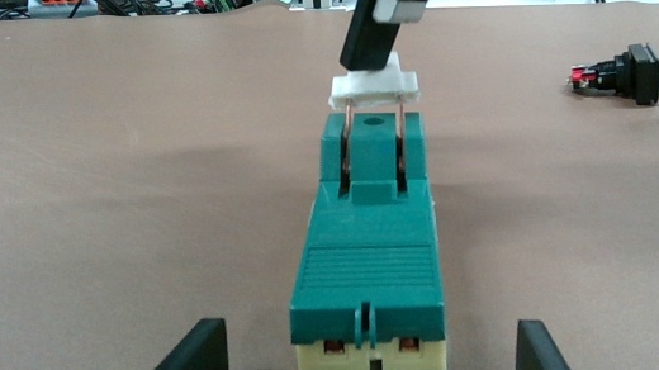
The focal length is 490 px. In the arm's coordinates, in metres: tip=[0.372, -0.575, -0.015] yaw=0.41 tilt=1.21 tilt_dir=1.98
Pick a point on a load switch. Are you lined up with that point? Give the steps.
Load switch: at (370, 256)
Spot straight below the gripper: (372, 348)
Offset right in the picture ≈ 0.001 m
Offset up in the picture ≈ 0.003 m
Picture right, in the arm's axes = (cos(yaw), sin(yaw)) = (cos(0.41), sin(0.41)) = (0.917, 0.399)
Picture up, in the arm's axes = (-sin(yaw), cos(yaw)) = (-0.399, 0.917)
Move = offset right × picture right + offset up × picture up = 0.001 × (0.917, 0.399) + 0.003 × (-0.399, 0.917) = (0.000, 0.003) m
Target = tip + move = (0.372, -0.575) + (0.000, 0.003) = (0.372, -0.572) m
Length of the move = √(0.000² + 0.003²) = 0.003 m
Lined up (within 0.02 m)? 0.003 < 0.02, so yes
